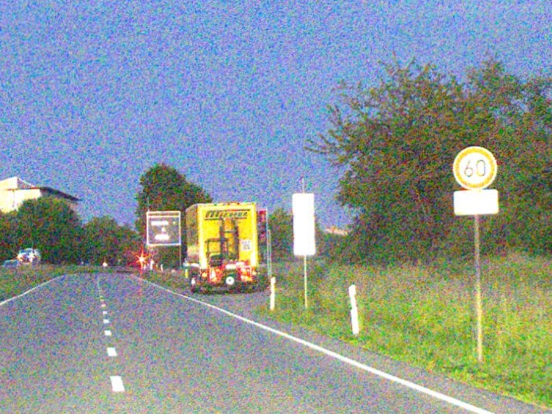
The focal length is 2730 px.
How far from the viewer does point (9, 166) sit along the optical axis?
253 ft

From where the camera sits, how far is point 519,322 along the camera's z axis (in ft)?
156

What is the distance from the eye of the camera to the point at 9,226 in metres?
77.1

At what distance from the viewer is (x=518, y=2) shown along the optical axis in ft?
126
